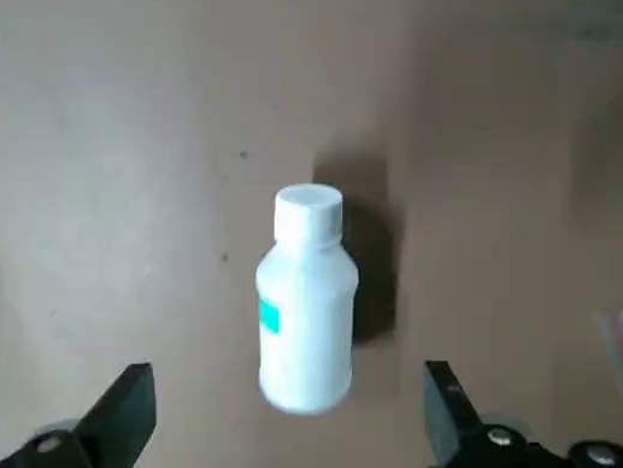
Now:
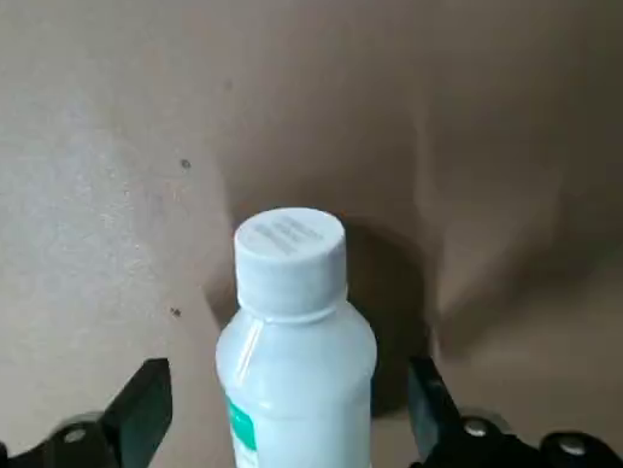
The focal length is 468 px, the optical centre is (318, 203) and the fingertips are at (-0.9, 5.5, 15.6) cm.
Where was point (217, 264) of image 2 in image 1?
[256, 224]
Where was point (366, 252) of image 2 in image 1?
[354, 219]
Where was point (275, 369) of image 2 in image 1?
[293, 277]
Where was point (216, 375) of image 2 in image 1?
[254, 290]
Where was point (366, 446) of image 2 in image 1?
[346, 345]
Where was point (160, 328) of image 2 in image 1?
[214, 268]
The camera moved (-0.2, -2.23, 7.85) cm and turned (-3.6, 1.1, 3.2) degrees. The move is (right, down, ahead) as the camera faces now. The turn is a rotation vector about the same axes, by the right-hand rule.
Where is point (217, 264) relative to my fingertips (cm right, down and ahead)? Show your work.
Match in image 1: (256, 224)
Lens distortion: small
Corrected for the turn = (256, 224) rotated by (3.6, -1.1, -3.2) degrees = (247, 198)
Disparity in y = 198 − 264 = -66 px
Pixels from centre = 198 − 203 = -5 px
Depth = (focal length × move down − pixels from centre × move ahead) ÷ disparity = (468 × (-2.23) − (-5) × 7.85) ÷ (-66) = (-1043.64 − (-39.25)) ÷ (-66) = -1004.39 ÷ (-66) = 15.2 cm
Right of the camera = (x − centre x) × depth ÷ focal length = (217 − 318) × 15.2 ÷ 468 = -3.3 cm
Down from the camera = (y − centre y) × depth ÷ focal length = (264 − 203) × 15.2 ÷ 468 = 2.0 cm
From the fingertips = (right, down, depth) − fingertips = (-3.3, 2.0, 15.2) − (-0.9, 5.5, 15.6) = (-2.4, -3.5, -0.4) cm
Between the fingers? no
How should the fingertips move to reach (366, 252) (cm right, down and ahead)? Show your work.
Match in image 1: (354, 219)
Lens distortion: small
Corrected for the turn = (354, 219) rotated by (3.6, -1.1, -3.2) degrees = (345, 188)
Disparity in y = 188 − 252 = -64 px
Pixels from centre = 188 − 203 = -15 px
Depth = (focal length × move down − pixels from centre × move ahead) ÷ disparity = (468 × (-2.23) − (-15) × 7.85) ÷ (-64) = (-1043.64 − (-117.75)) ÷ (-64) = -925.89 ÷ (-64) = 14.5 cm
Right of the camera = (x − centre x) × depth ÷ focal length = (366 − 318) × 14.5 ÷ 468 = 1.5 cm
Down from the camera = (y − centre y) × depth ÷ focal length = (252 − 203) × 14.5 ÷ 468 = 1.5 cm
From the fingertips = (right, down, depth) − fingertips = (1.5, 1.5, 14.5) − (-0.9, 5.5, 15.6) = (2.4, -4.0, -1.1) cm
Between the fingers? no
